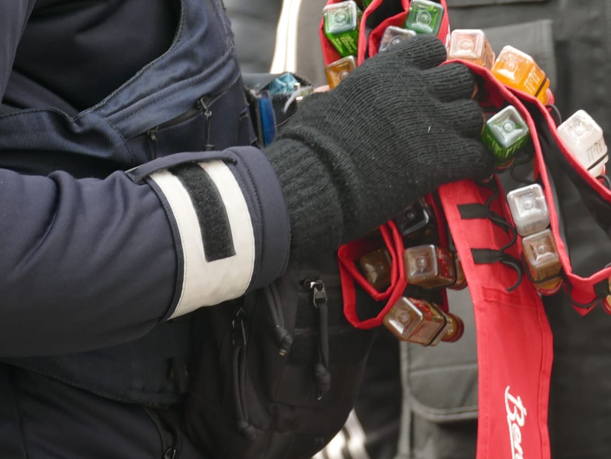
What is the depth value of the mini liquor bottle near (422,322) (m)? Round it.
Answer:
0.90m.
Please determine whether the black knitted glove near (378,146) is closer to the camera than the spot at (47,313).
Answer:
No.
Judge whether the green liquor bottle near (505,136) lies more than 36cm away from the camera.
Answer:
Yes.
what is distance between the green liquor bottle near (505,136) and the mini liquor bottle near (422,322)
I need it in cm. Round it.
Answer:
13cm.
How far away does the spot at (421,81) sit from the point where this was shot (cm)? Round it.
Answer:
87cm.
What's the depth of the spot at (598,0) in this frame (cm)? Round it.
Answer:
107cm.
